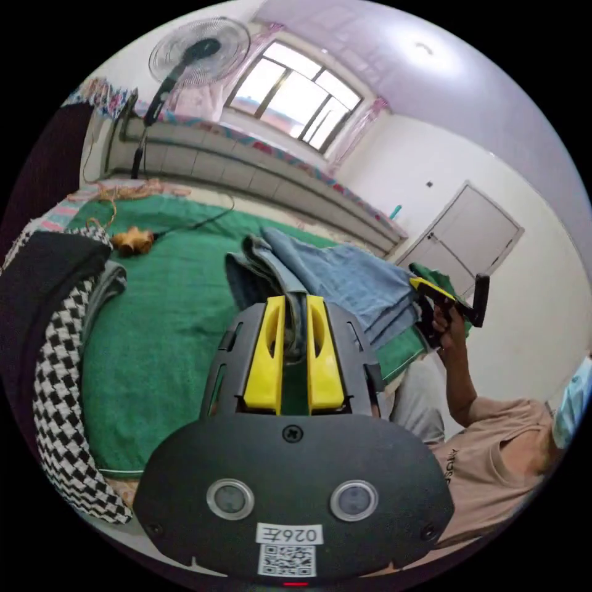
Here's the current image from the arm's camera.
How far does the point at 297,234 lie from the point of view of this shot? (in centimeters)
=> About 80.8 centimeters.
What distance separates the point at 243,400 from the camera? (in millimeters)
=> About 64 millimeters.
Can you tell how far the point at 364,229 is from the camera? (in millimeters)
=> About 2028 millimeters.
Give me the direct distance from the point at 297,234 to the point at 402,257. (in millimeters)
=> About 2447 millimeters.
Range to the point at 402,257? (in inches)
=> About 98.8 inches.
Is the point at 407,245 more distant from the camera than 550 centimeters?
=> No.
